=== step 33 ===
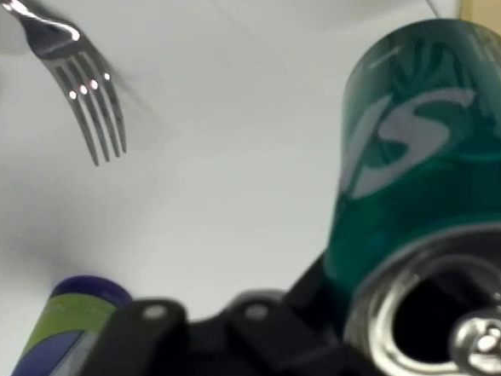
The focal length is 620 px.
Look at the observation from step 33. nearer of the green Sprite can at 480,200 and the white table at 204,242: The green Sprite can.
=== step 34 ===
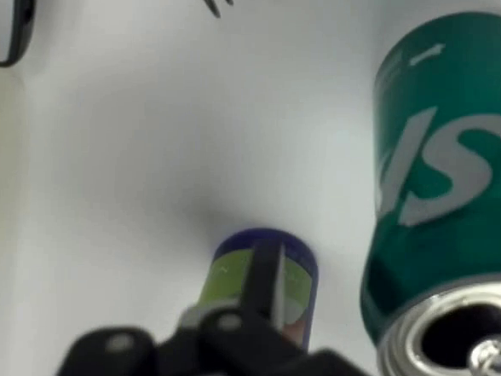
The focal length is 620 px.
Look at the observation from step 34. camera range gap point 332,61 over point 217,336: 10.4 centimetres.
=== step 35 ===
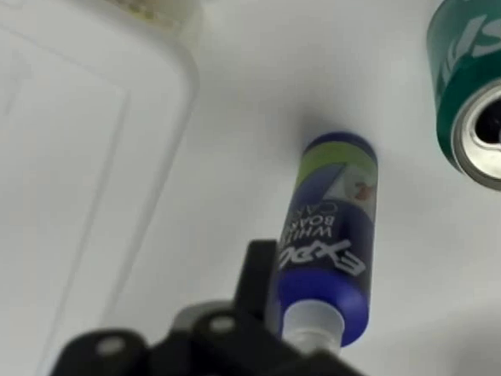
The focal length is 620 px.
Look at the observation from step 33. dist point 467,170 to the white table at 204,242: 24.3 centimetres.
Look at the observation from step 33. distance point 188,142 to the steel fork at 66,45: 6.7 centimetres.
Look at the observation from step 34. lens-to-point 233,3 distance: 21.2 centimetres.
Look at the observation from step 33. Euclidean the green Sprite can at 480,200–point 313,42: 16.3 centimetres.
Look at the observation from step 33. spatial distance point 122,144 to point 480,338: 22.0 centimetres.
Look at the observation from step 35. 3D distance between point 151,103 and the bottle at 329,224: 10.3 centimetres.
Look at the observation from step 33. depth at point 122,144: 30.5 centimetres.
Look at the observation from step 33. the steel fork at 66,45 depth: 27.3 centimetres.
